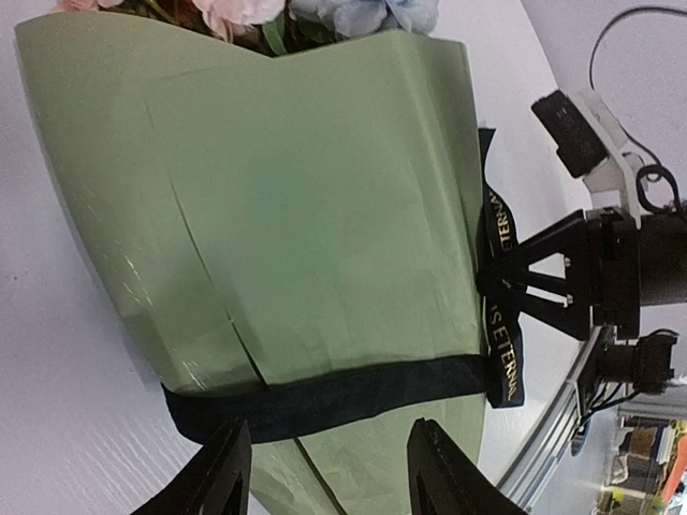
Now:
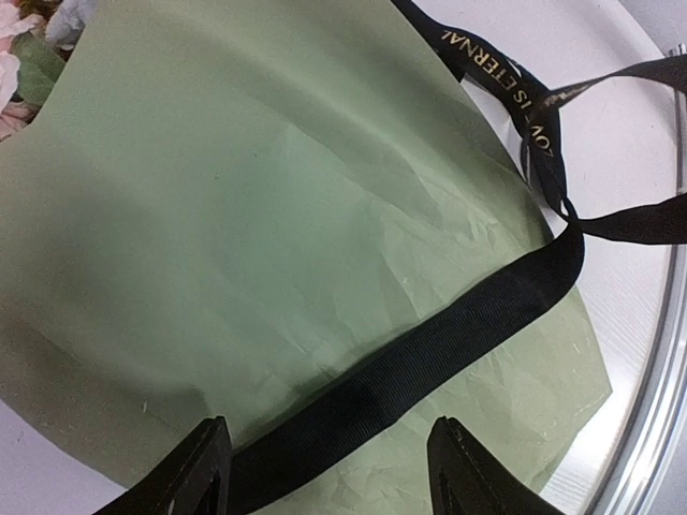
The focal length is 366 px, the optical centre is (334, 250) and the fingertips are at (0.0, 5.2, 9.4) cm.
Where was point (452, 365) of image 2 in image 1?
[420, 396]
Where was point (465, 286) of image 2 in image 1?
[444, 352]
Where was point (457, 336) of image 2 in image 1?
[429, 379]
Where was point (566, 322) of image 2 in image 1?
[474, 413]
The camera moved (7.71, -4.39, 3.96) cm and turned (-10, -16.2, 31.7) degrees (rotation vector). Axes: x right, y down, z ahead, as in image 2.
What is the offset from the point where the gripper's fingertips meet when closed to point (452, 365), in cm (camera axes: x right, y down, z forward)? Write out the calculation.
In image 1: (420, 396)
Lens distortion: small
Corrected for the turn = (420, 396) rotated by (10, 16.2, -31.7) degrees = (585, 242)
Disparity in x = 585 - 452 = 133 px
Pixels from centre = 585 - 334 = 251 px
Depth = (focal length * move right - pixels from centre * move ahead) / disparity = (366 * 7.71 - 251 * 3.96) / 133 = (2821.86 - 993.96) / 133 = 1827.9 / 133 = 13.7 cm
Right of the camera: about 4.8 cm
Down from the camera: about 4.6 cm
Offset = (right, down, depth) - fingertips = (4.8, 4.6, 13.7) - (0.0, 5.2, 9.4) = (4.8, -0.6, 4.3) cm
Would the fingertips close on that exact spot? no
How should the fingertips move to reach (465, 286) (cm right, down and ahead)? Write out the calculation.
In image 1: (444, 352)
Lens distortion: small
Corrected for the turn = (444, 352) rotated by (10, 16.2, -31.7) degrees = (589, 186)
Disparity in x = 589 - 465 = 124 px
Pixels from centre = 589 - 334 = 255 px
Depth = (focal length * move right - pixels from centre * move ahead) / disparity = (366 * 7.71 - 255 * 3.96) / 124 = (2821.86 - 1009.8) / 124 = 1812.06 / 124 = 14.6 cm
Right of the camera: about 5.5 cm
Down from the camera: about 1.5 cm
Offset = (right, down, depth) - fingertips = (5.5, 1.5, 14.6) - (0.0, 5.2, 9.4) = (5.5, -3.7, 5.2) cm
Would the fingertips close on that exact spot? no
